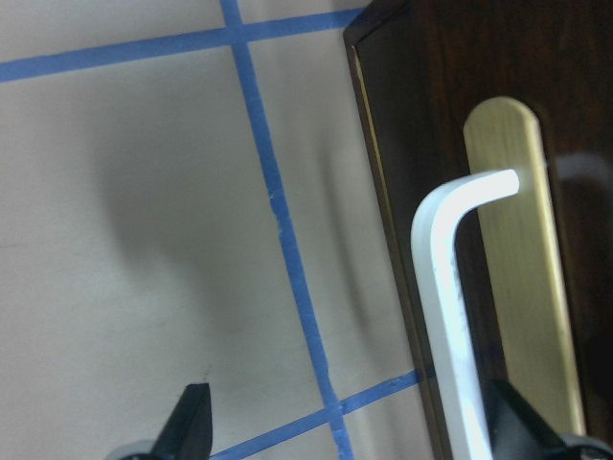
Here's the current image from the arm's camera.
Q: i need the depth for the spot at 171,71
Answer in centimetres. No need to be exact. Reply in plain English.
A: Relative to the camera, the spot at 171,71 sits at a depth of 25cm.
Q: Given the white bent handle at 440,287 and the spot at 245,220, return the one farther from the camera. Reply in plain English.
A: Seen from the camera, of the white bent handle at 440,287 and the spot at 245,220 the further one is the spot at 245,220.
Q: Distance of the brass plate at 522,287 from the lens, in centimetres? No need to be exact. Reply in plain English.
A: From the viewpoint of this photo, the brass plate at 522,287 is 16cm away.
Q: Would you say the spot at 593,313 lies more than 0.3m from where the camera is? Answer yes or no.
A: No.
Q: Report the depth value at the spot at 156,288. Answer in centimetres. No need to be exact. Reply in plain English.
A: The range from the camera to the spot at 156,288 is 25cm.
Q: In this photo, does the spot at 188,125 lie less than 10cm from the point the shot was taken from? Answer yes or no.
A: No.
